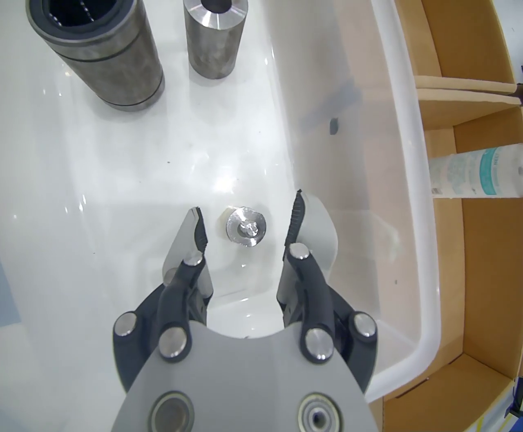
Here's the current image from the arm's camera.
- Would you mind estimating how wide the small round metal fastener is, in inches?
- 1.0 inches
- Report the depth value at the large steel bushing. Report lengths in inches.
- 3.4 inches
